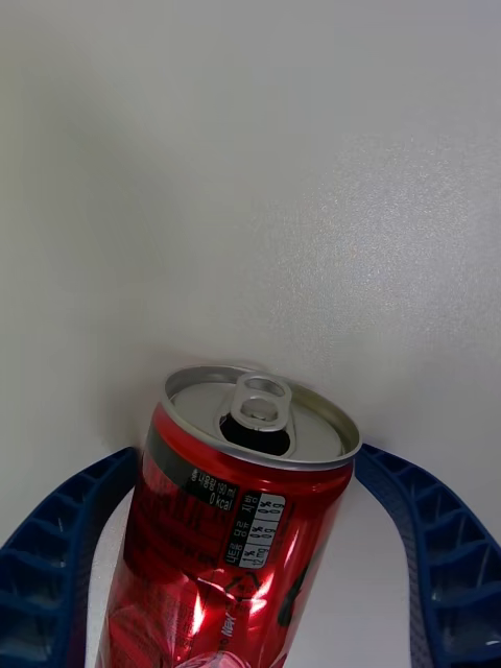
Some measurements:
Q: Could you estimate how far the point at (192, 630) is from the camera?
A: About 9.1 cm
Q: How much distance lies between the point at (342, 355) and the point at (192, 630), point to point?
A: About 8.2 cm
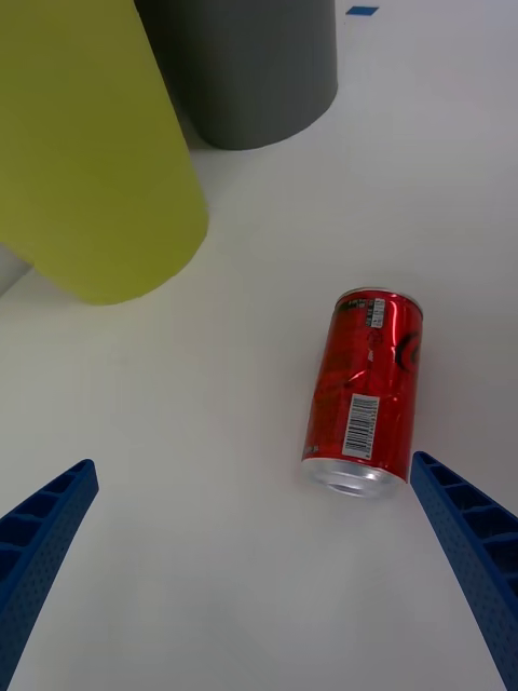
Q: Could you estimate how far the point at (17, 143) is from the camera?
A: About 23.0 cm
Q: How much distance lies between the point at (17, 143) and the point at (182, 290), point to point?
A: About 15.5 cm
